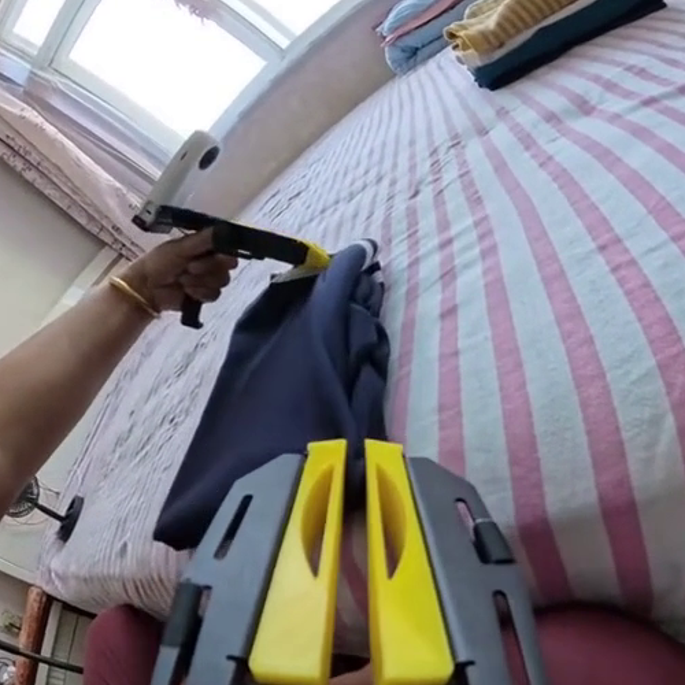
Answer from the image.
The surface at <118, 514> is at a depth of 67cm.
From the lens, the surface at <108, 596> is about 58cm away.
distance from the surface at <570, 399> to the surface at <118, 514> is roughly 84cm
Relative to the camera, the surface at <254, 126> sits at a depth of 207cm.
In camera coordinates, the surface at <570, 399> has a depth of 15cm.
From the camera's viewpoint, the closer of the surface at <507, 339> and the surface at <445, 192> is the surface at <507, 339>.
